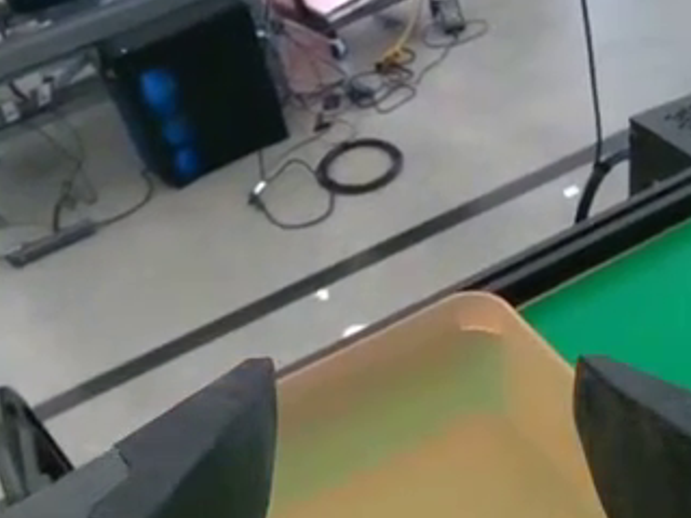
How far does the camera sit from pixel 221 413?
0.084 m

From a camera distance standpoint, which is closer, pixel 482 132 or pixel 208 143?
pixel 482 132

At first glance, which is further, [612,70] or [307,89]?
[307,89]

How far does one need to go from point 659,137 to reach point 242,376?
100.5 cm

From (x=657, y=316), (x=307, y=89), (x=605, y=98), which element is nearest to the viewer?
(x=657, y=316)

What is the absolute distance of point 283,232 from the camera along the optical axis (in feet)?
6.741

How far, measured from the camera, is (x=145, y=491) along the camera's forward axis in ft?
0.213

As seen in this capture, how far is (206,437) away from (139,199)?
244.7 cm

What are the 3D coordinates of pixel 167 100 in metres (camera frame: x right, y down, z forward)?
(-0.580, -0.517, 2.302)

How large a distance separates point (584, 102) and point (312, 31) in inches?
53.12

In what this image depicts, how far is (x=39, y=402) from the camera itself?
1726 millimetres

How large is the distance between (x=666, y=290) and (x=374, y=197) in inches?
67.78

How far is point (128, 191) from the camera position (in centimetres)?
249.1

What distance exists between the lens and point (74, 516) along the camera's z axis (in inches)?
2.37

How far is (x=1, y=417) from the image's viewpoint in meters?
0.347

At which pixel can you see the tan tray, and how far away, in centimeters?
(415,417), 32.5 centimeters

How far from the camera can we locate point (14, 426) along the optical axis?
35.4 cm

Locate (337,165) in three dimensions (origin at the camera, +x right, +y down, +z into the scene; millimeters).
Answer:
(-24, -304, 2282)
